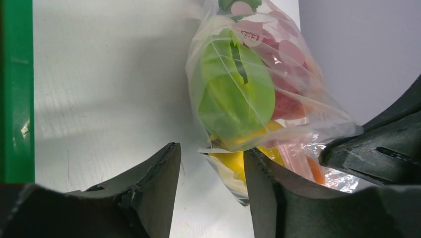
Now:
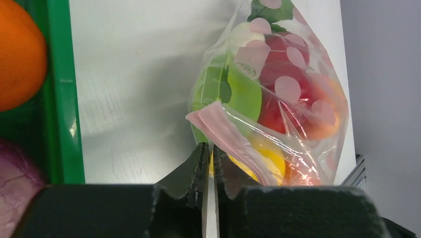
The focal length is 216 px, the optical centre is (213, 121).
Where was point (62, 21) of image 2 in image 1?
out of view
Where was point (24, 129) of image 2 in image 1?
out of view
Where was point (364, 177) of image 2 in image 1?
hidden
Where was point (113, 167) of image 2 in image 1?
[69, 173]
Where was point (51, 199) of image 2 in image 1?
on the gripper
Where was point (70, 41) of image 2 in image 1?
[29, 14]
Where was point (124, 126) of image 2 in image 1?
[86, 126]
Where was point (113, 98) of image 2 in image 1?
[75, 92]
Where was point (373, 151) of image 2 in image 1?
hidden
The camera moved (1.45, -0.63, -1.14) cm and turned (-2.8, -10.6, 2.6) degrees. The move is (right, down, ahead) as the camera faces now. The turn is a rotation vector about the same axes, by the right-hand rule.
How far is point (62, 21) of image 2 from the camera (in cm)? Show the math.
Match in image 1: out of view, so can't triangulate
Estimated depth: about 12.8 cm
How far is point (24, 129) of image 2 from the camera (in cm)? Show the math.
Match in image 1: out of view, so can't triangulate
Estimated depth: about 16.2 cm
